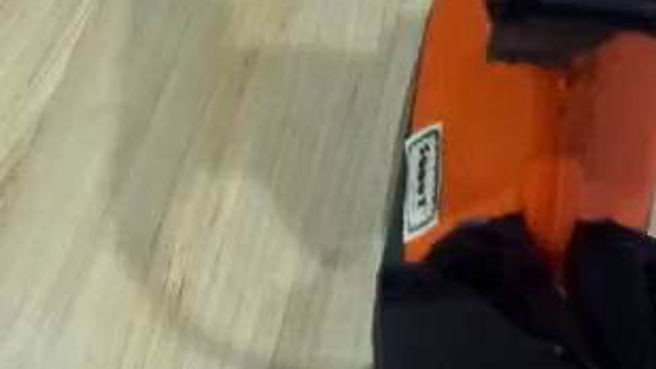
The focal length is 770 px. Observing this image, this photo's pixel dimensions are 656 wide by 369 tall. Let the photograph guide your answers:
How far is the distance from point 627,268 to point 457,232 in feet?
0.126

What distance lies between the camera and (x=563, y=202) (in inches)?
7.41

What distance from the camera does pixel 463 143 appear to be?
213mm

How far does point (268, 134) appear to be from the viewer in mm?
315

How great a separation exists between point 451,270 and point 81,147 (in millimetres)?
199

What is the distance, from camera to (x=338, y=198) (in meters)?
0.301

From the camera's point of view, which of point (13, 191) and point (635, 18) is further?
point (13, 191)

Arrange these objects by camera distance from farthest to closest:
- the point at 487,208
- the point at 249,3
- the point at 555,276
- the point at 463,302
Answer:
the point at 249,3 → the point at 487,208 → the point at 555,276 → the point at 463,302

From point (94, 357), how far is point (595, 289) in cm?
18.7

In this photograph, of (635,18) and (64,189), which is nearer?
(635,18)

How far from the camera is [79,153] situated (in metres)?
0.319

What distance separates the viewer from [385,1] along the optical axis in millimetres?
339

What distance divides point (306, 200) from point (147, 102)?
82 millimetres

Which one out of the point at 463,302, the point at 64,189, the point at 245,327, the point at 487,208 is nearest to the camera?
the point at 463,302

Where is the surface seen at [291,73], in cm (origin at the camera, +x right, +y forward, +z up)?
(-1.5, 32.7, 4.7)

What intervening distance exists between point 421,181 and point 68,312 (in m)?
0.147

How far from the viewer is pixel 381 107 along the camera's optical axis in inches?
12.47

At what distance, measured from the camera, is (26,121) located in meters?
0.328

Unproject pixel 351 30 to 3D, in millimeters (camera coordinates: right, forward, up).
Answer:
(10, 334, 67)

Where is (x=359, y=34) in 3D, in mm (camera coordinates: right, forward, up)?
(14, 333, 65)

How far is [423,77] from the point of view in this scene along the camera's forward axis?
0.235 meters

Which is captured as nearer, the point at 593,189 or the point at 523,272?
the point at 523,272
